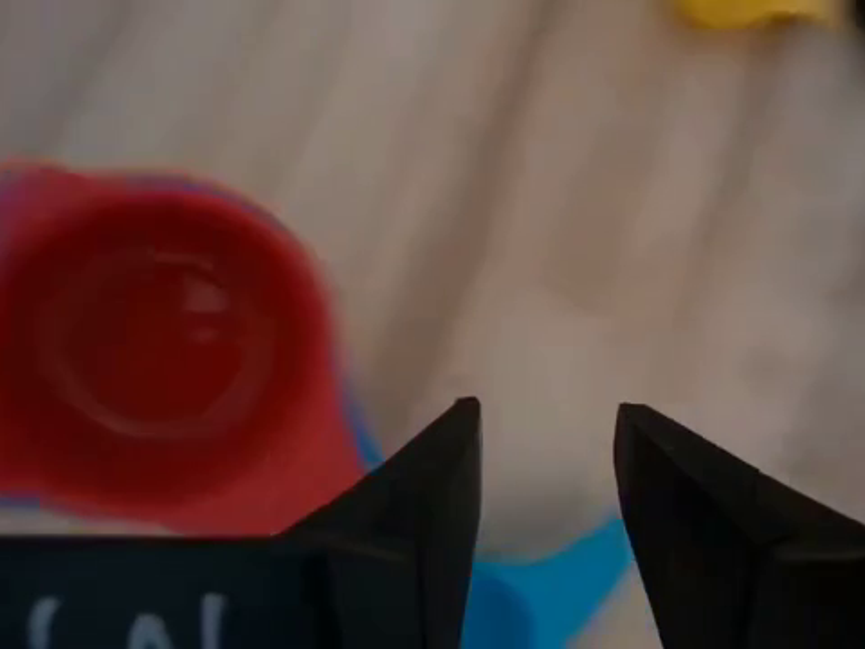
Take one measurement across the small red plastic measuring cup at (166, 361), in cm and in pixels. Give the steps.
Physical size ≈ 8.2 cm
Edges: (143, 520), (192, 185)
Size in pixels = √((192 − 143)² + (520 − 185)²) = 339 px
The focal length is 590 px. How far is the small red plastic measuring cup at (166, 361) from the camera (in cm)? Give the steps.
Depth = focal length × physical size ÷ size in pixels = 590 × 8.2 ÷ 339 = 14.3 cm
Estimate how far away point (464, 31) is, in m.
0.239
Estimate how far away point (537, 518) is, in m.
0.269
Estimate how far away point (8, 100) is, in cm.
16.4
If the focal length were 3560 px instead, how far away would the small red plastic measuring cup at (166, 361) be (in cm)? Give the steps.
Depth = focal length × physical size ÷ size in pixels = 3560 × 8.2 ÷ 339 = 86.1 cm
